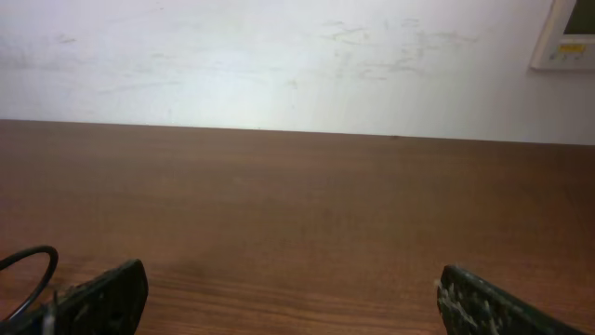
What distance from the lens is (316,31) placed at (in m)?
0.538

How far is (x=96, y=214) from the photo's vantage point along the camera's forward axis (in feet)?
1.292

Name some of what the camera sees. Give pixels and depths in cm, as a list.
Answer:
- white wall panel [569,38]: 48.9 cm

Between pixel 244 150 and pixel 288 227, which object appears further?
pixel 244 150

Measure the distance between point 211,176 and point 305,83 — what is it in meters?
0.257

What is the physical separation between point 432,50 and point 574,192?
0.308 m

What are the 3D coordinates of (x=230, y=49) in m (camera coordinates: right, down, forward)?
(-0.123, -0.222, 0.571)

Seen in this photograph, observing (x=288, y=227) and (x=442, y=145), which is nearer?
(x=288, y=227)

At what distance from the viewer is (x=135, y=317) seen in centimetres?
8.8

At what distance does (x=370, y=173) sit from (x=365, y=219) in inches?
4.63

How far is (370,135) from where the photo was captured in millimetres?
619

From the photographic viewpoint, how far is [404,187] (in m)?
0.452

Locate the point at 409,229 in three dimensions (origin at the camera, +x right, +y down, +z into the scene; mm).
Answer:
(141, 77, 370)

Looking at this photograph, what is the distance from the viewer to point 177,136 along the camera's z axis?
61.3 cm

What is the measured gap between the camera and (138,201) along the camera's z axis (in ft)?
1.373

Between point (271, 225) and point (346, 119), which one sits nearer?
point (271, 225)

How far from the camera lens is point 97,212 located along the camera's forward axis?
0.398 m

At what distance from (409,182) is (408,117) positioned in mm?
188
